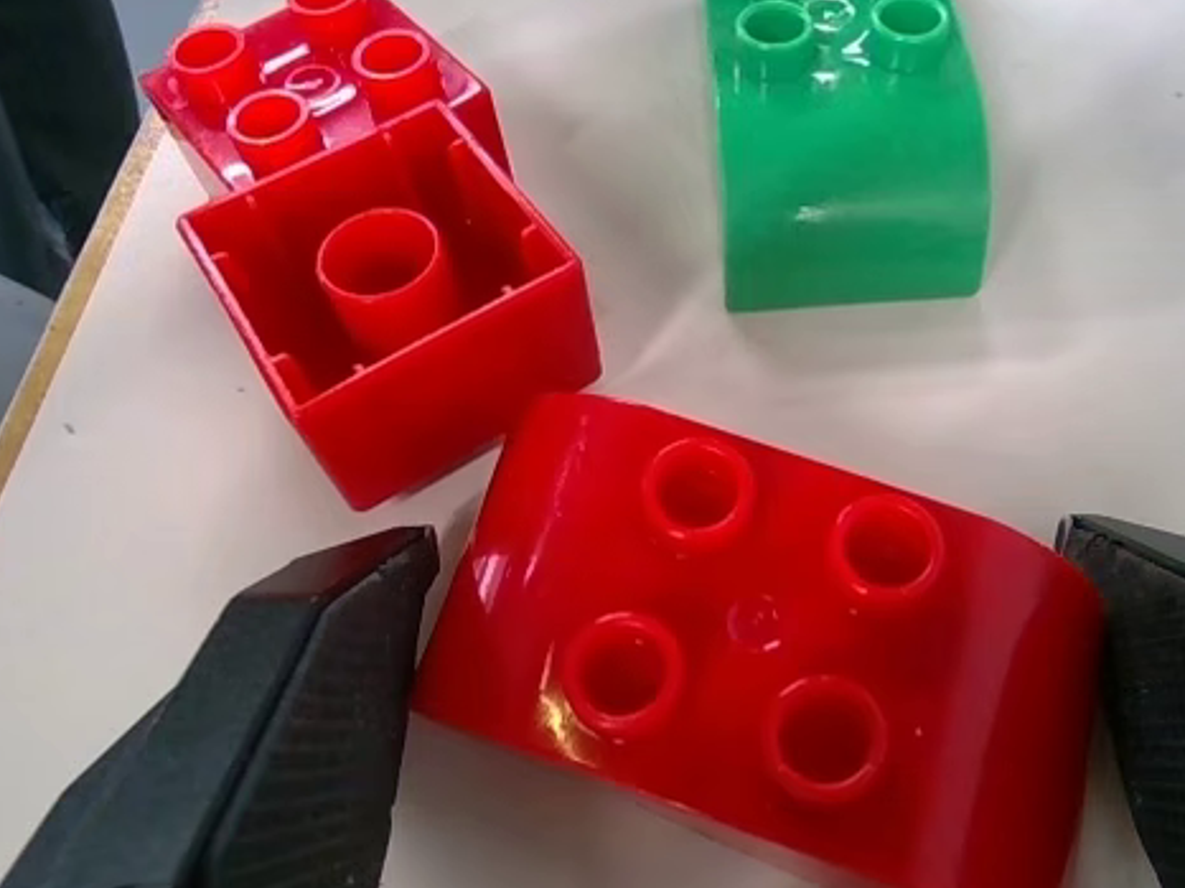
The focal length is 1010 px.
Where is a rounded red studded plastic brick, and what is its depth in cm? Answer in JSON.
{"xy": [769, 667], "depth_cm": 7.6}
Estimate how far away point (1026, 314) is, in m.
0.115
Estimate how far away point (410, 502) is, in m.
0.108
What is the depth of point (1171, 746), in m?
0.078
